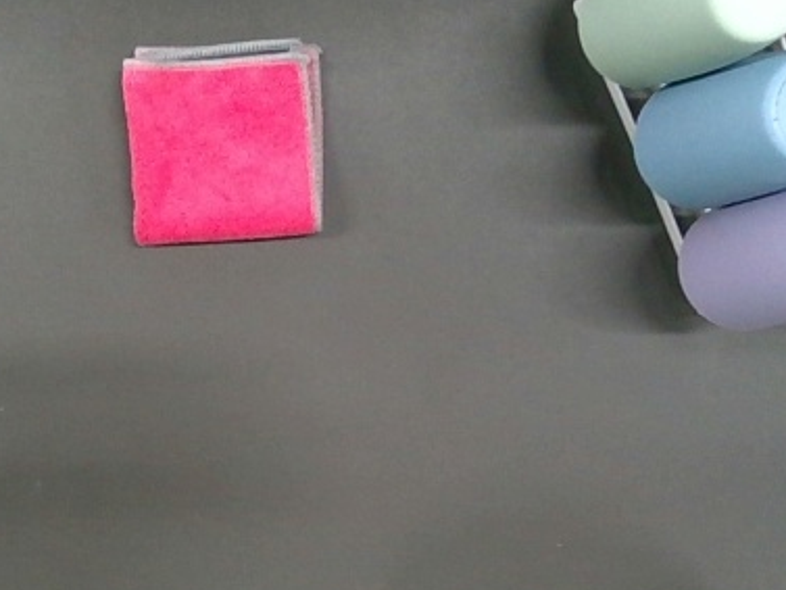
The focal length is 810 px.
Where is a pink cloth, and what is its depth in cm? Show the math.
Pixel: (224, 130)
Endpoints: (219, 47), (229, 241)
Span in pixels = √((229 − 219)² + (241 − 47)²) = 194 px
True span ≈ 12.0 cm
Distance = focal length × true span ÷ span in pixels = 810 × 12.0 ÷ 194 = 50.1 cm
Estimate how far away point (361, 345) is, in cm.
55.4
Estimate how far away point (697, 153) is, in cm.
43.0
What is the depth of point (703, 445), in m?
0.567
